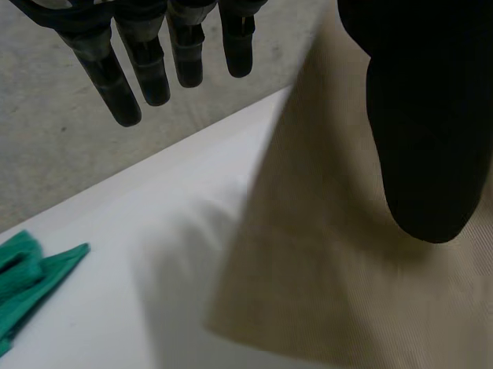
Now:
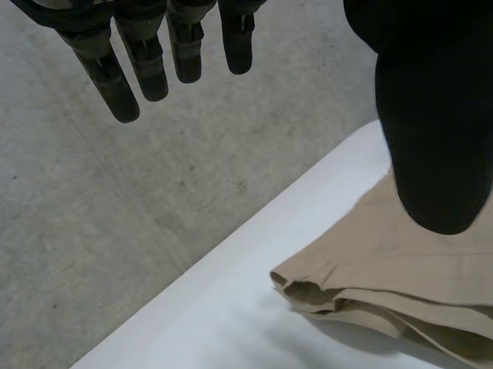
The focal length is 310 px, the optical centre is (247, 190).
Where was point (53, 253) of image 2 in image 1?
[64, 69]
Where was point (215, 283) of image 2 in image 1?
[242, 131]
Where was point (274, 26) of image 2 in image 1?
out of view
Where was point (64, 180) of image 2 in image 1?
out of view
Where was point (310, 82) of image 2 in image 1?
out of view
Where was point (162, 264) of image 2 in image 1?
[180, 115]
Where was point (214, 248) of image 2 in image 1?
[236, 112]
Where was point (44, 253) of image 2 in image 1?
[55, 68]
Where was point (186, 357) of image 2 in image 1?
[215, 178]
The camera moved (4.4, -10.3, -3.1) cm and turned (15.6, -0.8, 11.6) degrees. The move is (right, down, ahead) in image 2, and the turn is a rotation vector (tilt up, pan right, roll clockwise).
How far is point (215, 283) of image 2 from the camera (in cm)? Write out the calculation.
Same point in image 1: (242, 131)
Lens distortion: small
Without the rotation = (242, 131) rotated by (-15.6, 0.8, -11.6) degrees = (243, 217)
Disparity in y = 217 − 283 = -66 px
Pixels from centre = 217 − 190 = 27 px
Depth = (focal length × move down − pixels from centre × move ahead) ÷ disparity = (310 × (-10.3) − 27 × (-3.1)) ÷ (-66) = (-3193 − (-83.7)) ÷ (-66) = -3109.3 ÷ (-66) = 47.1 cm
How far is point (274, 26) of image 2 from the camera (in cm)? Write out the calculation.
Same point in image 1: out of view, so can't triangulate
Estimated depth ≈ 81.4 cm
